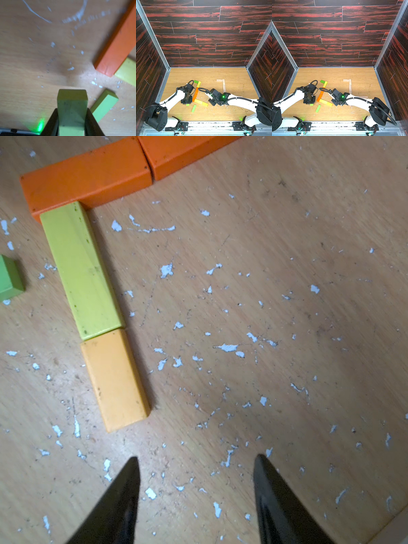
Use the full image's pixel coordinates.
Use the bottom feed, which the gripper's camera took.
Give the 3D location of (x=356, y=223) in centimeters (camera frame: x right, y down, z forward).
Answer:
(12.3, -8.8, 19.3)

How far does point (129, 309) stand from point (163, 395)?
6.6 centimetres

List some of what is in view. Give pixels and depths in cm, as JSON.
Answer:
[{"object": "yellow-green block", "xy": [80, 270], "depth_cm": 15.4}, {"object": "yellow-orange block", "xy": [114, 379], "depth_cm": 15.0}]

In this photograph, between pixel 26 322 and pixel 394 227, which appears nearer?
pixel 26 322

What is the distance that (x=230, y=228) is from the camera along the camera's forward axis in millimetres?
182

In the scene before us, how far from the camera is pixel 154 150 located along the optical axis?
0.544 ft

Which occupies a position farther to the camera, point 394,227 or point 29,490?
point 394,227

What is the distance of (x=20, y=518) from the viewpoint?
0.15 meters

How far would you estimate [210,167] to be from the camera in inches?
7.20

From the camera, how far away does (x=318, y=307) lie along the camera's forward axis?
186 millimetres

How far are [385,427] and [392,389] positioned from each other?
28 millimetres

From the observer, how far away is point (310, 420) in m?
0.18

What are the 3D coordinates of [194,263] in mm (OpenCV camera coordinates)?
(-8, -55, 177)

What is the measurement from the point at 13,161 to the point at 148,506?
0.862 ft

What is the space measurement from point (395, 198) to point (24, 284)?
303 mm

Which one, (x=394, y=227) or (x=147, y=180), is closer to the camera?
(x=147, y=180)

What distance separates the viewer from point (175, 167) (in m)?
0.18

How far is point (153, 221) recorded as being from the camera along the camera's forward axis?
0.577 feet
